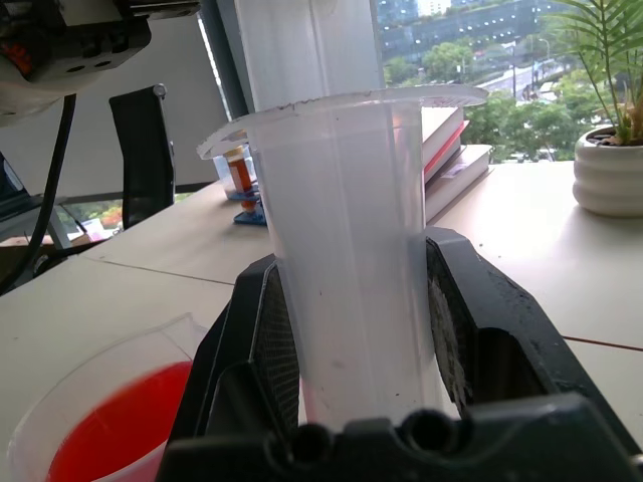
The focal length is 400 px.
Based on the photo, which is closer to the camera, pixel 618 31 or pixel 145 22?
pixel 145 22

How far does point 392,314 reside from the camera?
0.278 ft

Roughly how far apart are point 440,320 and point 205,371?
0.046 m

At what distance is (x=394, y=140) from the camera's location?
0.076 meters

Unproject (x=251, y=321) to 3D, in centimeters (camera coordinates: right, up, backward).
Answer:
(-1.2, -1.5, -7.2)

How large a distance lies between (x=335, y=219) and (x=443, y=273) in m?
0.024

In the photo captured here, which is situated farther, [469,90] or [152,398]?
[152,398]

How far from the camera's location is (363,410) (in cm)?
9.1

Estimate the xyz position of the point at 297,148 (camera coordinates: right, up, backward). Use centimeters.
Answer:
(-0.4, 1.8, -7.6)

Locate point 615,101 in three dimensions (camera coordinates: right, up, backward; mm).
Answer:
(265, 124, -344)

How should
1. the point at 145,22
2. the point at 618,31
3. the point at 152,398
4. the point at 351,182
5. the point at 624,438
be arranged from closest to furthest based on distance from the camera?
the point at 624,438
the point at 351,182
the point at 145,22
the point at 152,398
the point at 618,31

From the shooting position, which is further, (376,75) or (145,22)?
(145,22)

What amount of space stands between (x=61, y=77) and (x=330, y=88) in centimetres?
11.9

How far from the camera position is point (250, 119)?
77 millimetres

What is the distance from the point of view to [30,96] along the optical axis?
0.162 m

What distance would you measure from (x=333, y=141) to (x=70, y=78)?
0.128 metres

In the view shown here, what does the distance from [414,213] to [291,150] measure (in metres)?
0.028

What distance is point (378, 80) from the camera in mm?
79

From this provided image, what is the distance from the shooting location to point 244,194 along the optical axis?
0.618 meters

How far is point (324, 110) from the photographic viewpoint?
7.2cm

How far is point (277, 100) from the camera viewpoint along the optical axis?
0.259 ft

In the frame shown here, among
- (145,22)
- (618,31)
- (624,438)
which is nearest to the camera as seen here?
(624,438)

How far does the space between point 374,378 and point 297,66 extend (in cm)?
6.8
